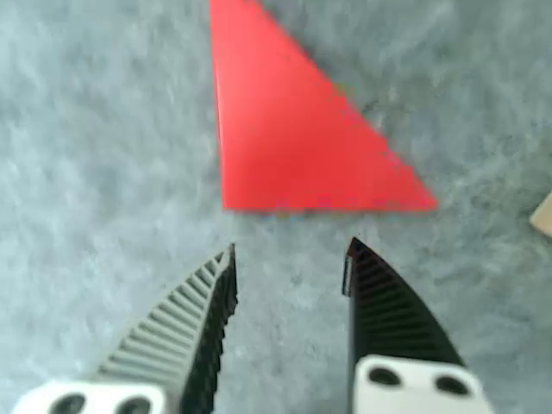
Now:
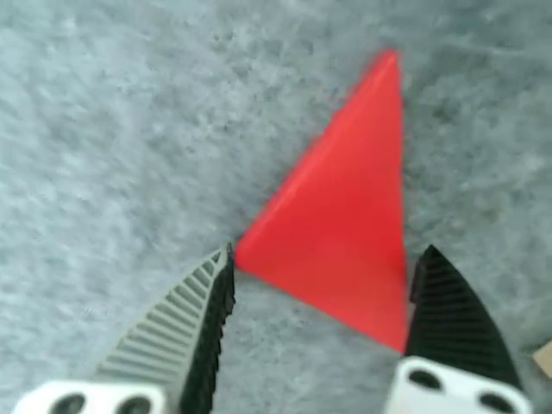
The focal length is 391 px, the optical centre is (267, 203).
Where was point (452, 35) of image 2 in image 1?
out of view
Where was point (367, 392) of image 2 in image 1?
hidden
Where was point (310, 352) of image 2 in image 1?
[301, 266]
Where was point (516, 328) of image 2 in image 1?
[503, 192]
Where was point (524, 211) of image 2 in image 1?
[463, 63]
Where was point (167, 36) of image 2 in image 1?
out of view
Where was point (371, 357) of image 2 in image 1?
hidden
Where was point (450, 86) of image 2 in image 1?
out of view
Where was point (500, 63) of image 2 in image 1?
out of view
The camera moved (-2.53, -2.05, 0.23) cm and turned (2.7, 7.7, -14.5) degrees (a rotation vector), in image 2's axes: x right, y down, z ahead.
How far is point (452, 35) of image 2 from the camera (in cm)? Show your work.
Same point in image 1: out of view, so can't triangulate
Estimated depth ≈ 8.2 cm
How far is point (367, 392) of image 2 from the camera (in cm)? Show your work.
Same point in image 1: hidden, so can't triangulate
Estimated depth ≈ 13.4 cm
